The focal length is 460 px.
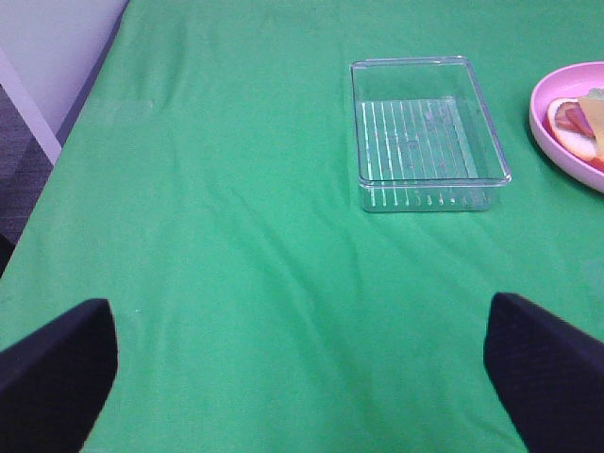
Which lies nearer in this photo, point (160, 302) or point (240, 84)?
point (160, 302)

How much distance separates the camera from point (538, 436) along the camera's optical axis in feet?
0.33

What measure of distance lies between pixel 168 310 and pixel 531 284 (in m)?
0.31

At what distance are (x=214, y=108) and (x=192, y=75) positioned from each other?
3.02 inches

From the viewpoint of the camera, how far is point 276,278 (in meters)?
0.41

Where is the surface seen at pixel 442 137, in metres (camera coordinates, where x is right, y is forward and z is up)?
(0.157, 0.517, 0.076)

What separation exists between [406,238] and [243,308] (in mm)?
162

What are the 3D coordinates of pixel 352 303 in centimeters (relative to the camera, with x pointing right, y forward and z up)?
(4.4, 39.2, -8.2)

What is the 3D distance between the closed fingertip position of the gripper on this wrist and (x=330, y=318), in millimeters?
271

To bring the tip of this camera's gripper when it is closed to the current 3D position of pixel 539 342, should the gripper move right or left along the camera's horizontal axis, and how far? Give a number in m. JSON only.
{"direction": "right", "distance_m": 0.050}

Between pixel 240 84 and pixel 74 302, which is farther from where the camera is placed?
pixel 240 84

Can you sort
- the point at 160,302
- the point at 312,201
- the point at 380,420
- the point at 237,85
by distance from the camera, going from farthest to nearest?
1. the point at 237,85
2. the point at 312,201
3. the point at 160,302
4. the point at 380,420

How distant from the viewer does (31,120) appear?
585 mm

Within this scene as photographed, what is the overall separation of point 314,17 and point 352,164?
31.0 centimetres

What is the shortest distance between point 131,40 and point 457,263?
546 millimetres

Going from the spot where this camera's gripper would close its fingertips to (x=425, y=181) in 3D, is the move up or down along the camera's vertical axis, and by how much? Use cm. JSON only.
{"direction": "up", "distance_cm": 5.4}

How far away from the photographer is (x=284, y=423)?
33.5 cm

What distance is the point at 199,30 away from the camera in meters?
0.69

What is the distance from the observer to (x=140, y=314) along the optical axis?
39.5 cm

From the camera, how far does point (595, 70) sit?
54.2 cm

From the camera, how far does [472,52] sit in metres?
0.62

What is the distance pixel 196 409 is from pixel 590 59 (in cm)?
61.1

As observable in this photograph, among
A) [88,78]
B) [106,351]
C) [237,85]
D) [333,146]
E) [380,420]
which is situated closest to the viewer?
[106,351]

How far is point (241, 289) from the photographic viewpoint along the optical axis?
405 mm

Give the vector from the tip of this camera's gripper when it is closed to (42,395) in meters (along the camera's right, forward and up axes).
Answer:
(-0.049, -0.032, -0.004)

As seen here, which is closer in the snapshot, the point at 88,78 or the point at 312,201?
the point at 312,201

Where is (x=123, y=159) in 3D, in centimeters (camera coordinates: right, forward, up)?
(-19.6, 51.8, 5.2)
